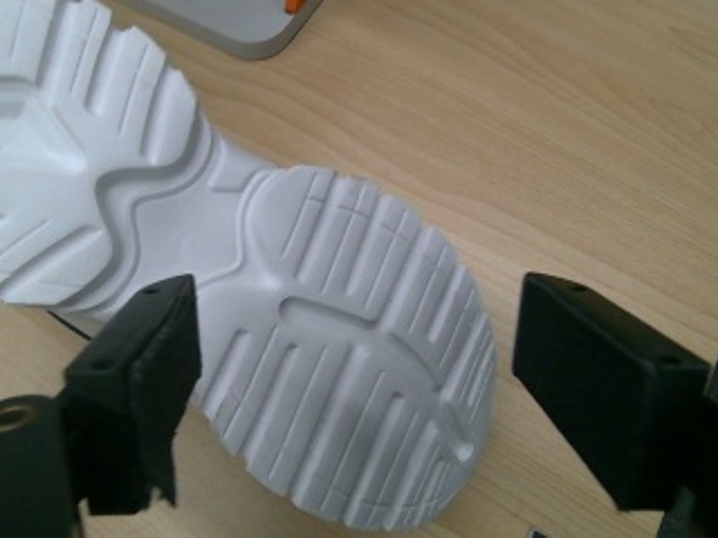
Input: If I'm looking through this camera, how far away is the shoe sole at pixel (212, 225)? Give it in centimetres. Tell me briefly.
Output: Roughly 14 cm.
Input: If I'm looking through this camera, how far away is the surface at (93, 402)? Give it in centimetres. Tell me briefly.
Output: Roughly 6 cm.
Input: If I'm looking through this camera, how far away is the surface at (624, 119)? Give it in centimetres. Tell me briefly.
Output: Roughly 27 cm.
Input: If I'm looking through this camera, how far away is the surface at (438, 28)? Give it in centimetres. Tell me briefly.
Output: Roughly 29 cm.
Input: If I'm looking through this camera, how far away is the surface at (268, 382)? Give it in centimetres. Tell me briefly.
Output: Roughly 14 cm.
Input: If I'm looking through this camera, how far away is the surface at (696, 140)? Give it in centimetres. Tell me briefly.
Output: Roughly 27 cm.
Input: Work out whether the surface at (304, 84) or the surface at (452, 451) is the more distant one. Tell me briefly.
Output: The surface at (304, 84) is the more distant one.
